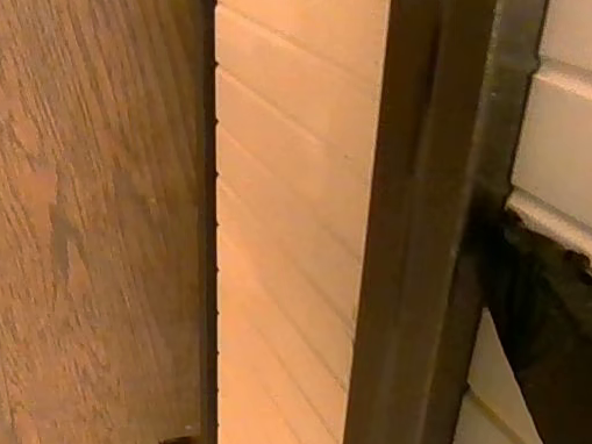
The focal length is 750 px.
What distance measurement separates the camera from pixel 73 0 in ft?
1.20

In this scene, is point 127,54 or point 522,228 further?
point 127,54

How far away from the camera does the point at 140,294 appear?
453 millimetres

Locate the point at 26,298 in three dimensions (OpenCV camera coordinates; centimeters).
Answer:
(-15.7, 4.4, 41.7)

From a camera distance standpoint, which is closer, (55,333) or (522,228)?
(522,228)

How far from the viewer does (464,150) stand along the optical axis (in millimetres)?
138

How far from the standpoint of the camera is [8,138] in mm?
375

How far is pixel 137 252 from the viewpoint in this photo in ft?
1.44

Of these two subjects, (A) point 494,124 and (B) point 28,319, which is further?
(B) point 28,319

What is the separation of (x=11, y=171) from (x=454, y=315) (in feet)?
0.97

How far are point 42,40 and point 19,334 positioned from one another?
0.17 metres

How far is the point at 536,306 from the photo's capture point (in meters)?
0.12

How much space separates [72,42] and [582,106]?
30.0 centimetres

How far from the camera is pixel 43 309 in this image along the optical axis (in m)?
0.43

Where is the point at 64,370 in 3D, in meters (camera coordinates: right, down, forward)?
(-0.144, 0.093, 0.450)

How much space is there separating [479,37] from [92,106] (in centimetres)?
29.5

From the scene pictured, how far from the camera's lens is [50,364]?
17.45 inches

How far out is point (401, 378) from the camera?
16.5 cm

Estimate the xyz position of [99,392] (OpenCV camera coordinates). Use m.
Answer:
(-0.127, 0.111, 0.470)

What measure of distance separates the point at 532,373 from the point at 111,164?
0.33 meters

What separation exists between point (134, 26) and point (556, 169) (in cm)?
29.5
